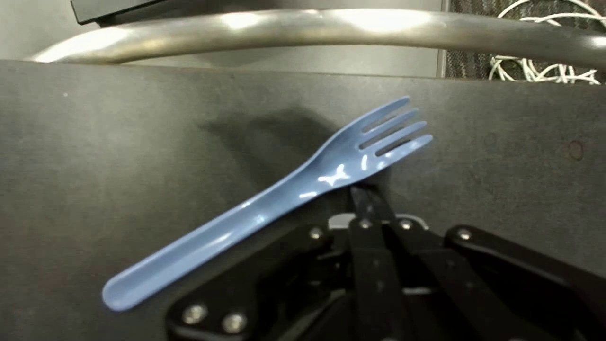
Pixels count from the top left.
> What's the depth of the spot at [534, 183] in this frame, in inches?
Close to 6.9 in.
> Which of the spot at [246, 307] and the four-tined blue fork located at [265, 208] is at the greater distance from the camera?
The more distant is the four-tined blue fork located at [265, 208].
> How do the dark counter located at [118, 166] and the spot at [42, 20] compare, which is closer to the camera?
The dark counter located at [118, 166] is nearer the lens.
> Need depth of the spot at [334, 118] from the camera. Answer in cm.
17.0 cm.
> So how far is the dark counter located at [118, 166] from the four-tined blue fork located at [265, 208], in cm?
~7.5 cm
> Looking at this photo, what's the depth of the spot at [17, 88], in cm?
Its depth is about 16.6 cm.
